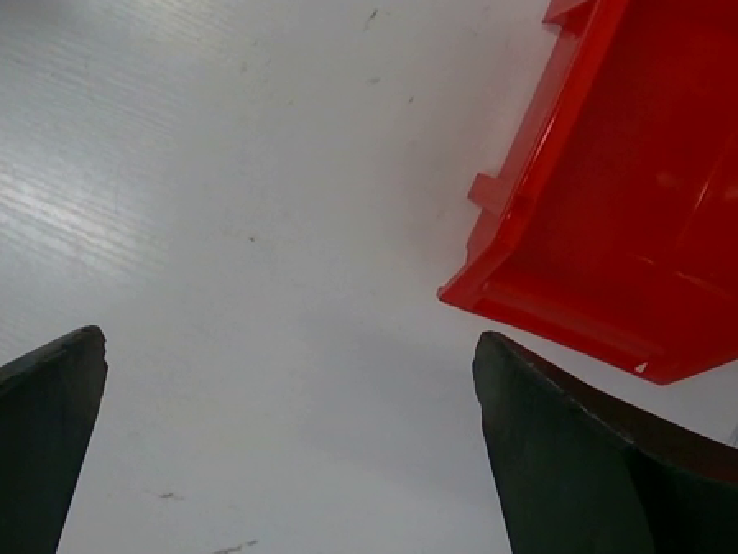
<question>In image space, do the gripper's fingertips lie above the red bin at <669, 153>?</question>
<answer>no</answer>
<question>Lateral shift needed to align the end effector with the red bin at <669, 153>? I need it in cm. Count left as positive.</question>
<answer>-18.1</answer>
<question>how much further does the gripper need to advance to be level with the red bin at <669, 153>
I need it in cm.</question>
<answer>16.4</answer>
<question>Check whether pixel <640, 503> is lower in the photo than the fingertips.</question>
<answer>yes</answer>
